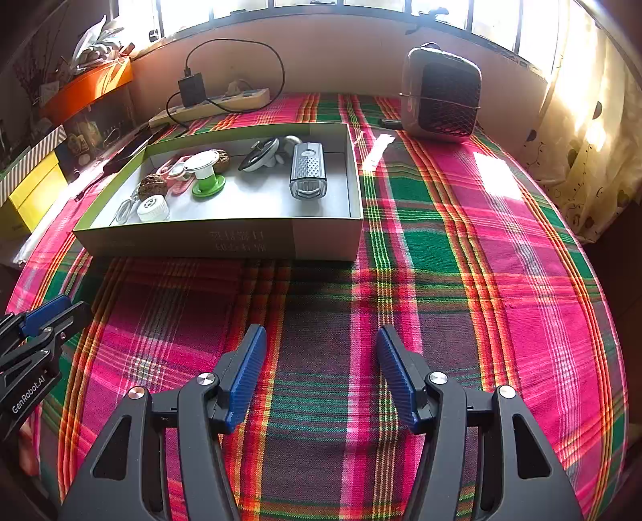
nearer item, the shallow green-rimmed cardboard box at (x=225, y=241) vs the green-and-white spool at (x=207, y=176) = the shallow green-rimmed cardboard box
farther object (the silver bike light at (x=307, y=176) | the power strip at (x=211, y=109)) = the power strip
the small heater at (x=441, y=96)/the brown walnut at (x=153, y=185) farther from lens = the small heater
